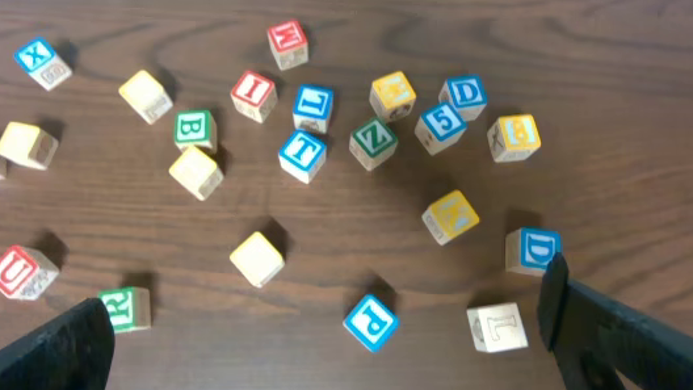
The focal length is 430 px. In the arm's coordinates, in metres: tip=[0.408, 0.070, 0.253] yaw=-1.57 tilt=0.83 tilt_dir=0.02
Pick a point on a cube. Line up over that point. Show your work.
Cube: at (372, 322)
Spot straight below the gripper: (323, 345)
Error right in the image ~ 0.035 m
Error up in the image ~ 0.016 m
Image right, in the arm's axes = (cos(yaw), sin(yaw)) = (cos(-1.57), sin(-1.57)) = (0.001, -1.000)
Image up, in the arm's axes = (-sin(yaw), cos(yaw)) = (1.000, 0.001)
Move = error right * image right + error up * image up = 0.035 * (0.001, -1.000) + 0.016 * (1.000, 0.001) = (0.016, -0.035) m
New position = tip + move = (0.408, 0.070) + (0.016, -0.035) = (0.424, 0.035) m
Distance to move = sqrt(0.016**2 + (-0.035)**2) = 0.038 m
Lined up before the move (within 0.02 m)? 0.038 >= 0.02, so no
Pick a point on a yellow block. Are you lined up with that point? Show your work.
Yellow block: at (256, 258)
Spot straight below the gripper: (323, 345)
Error right in the image ~ -0.052 m
Error up in the image ~ 0.062 m
Image right, in the arm's axes = (cos(yaw), sin(yaw)) = (cos(-1.57), sin(-1.57)) = (0.001, -1.000)
Image up, in the arm's axes = (-sin(yaw), cos(yaw)) = (1.000, 0.001)
Move = error right * image right + error up * image up = -0.052 * (0.001, -1.000) + 0.062 * (1.000, 0.001) = (0.062, 0.052) m
New position = tip + move = (0.408, 0.070) + (0.062, 0.052) = (0.470, 0.122) m
Distance to move = sqrt(0.062**2 + 0.052**2) = 0.081 m
Lined up (within 0.02 m)? 0.081 >= 0.02, so no
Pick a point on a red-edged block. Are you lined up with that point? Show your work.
Red-edged block: at (252, 92)
Spot straight below the gripper: (323, 345)
Error right in the image ~ -0.063 m
Error up in the image ~ 0.206 m
Image right, in the arm's axes = (cos(yaw), sin(yaw)) = (cos(-1.57), sin(-1.57)) = (0.001, -1.000)
Image up, in the arm's axes = (-sin(yaw), cos(yaw)) = (1.000, 0.001)
Move = error right * image right + error up * image up = -0.063 * (0.001, -1.000) + 0.206 * (1.000, 0.001) = (0.206, 0.063) m
New position = tip + move = (0.408, 0.070) + (0.206, 0.063) = (0.614, 0.133) m
Distance to move = sqrt(0.206**2 + 0.063**2) = 0.215 m
Lined up (within 0.02 m)? 0.215 >= 0.02, so no
